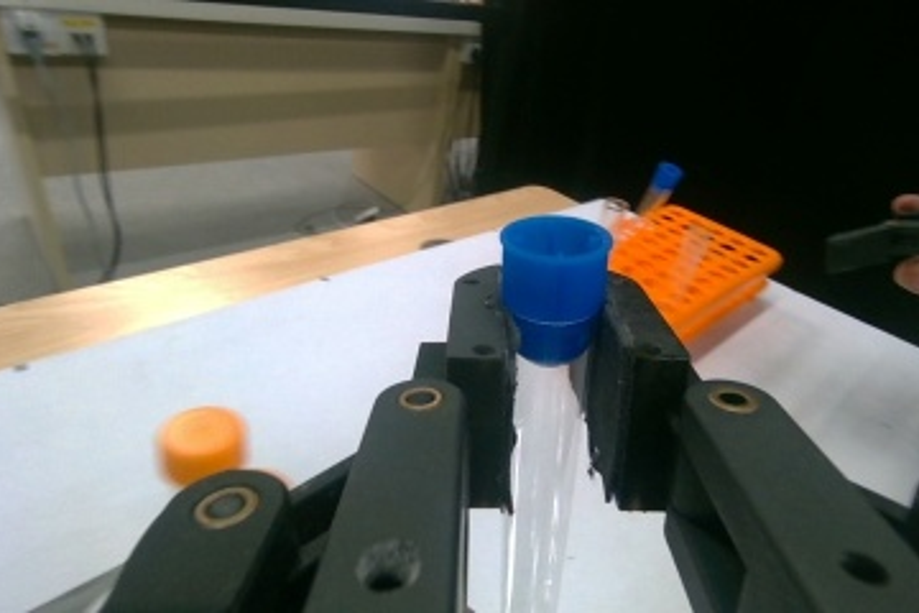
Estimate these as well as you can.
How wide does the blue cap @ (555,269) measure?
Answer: 0.7 inches
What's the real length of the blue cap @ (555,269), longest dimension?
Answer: 1.1 inches
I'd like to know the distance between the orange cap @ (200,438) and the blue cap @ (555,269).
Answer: 4.3 inches
